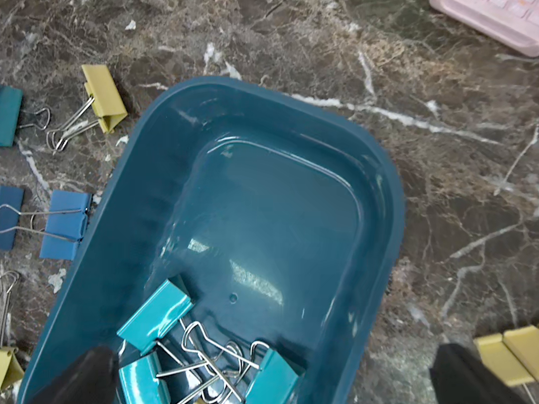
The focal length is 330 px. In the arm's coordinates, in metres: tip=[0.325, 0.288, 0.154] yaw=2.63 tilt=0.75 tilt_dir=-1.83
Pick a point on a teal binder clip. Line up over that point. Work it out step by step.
Teal binder clip: at (274, 382)
Spot straight below the gripper: (316, 311)
Error right in the image ≈ -0.025 m
Error up in the image ≈ -0.037 m
Image right, in the arm's axes = (cos(yaw), sin(yaw)) = (cos(2.63), sin(2.63)) = (-0.872, 0.490)
Image up, in the arm's axes = (-sin(yaw), cos(yaw)) = (-0.490, -0.872)
Move = error right · image right + error up · image up = -0.025 · (-0.872, 0.490) + (-0.037) · (-0.490, -0.872) = (0.040, 0.020) m
Goal = tip + move = (0.325, 0.288) + (0.040, 0.020) = (0.365, 0.308) m
Distance to move = √(0.040² + 0.020²) = 0.045 m
Lined up before moving (within 0.02 m)? 0.045 ≥ 0.02, so no
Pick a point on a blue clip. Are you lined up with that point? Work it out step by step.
Blue clip: at (168, 304)
Spot straight below the gripper: (316, 311)
Error right in the image ≈ -0.099 m
Error up in the image ≈ 0.003 m
Image right, in the arm's axes = (cos(yaw), sin(yaw)) = (cos(2.63), sin(2.63)) = (-0.872, 0.490)
Image up, in the arm's axes = (-sin(yaw), cos(yaw)) = (-0.490, -0.872)
Move = error right · image right + error up · image up = -0.099 · (-0.872, 0.490) + 0.003 · (-0.490, -0.872) = (0.085, -0.051) m
Goal = tip + move = (0.325, 0.288) + (0.085, -0.051) = (0.410, 0.237) m
Distance to move = √(0.085² + (-0.051)²) = 0.099 m
Lined up (within 0.02 m)? 0.099 ≥ 0.02, so no
